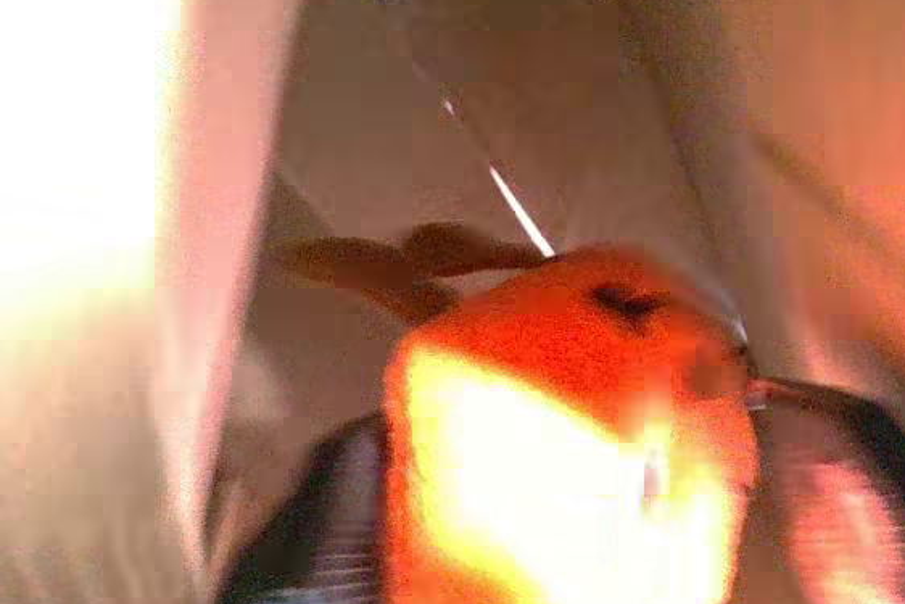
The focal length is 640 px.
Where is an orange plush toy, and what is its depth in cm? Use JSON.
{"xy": [570, 477], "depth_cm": 7.8}
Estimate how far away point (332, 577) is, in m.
0.073
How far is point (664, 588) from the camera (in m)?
0.086
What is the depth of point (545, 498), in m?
0.079
